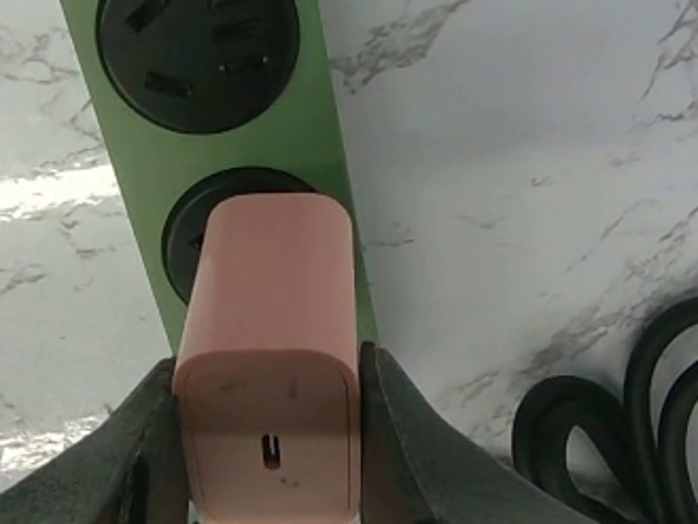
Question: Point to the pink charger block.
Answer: (270, 336)

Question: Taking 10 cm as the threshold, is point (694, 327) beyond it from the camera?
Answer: yes

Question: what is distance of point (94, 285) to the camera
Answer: approx. 20.2 cm

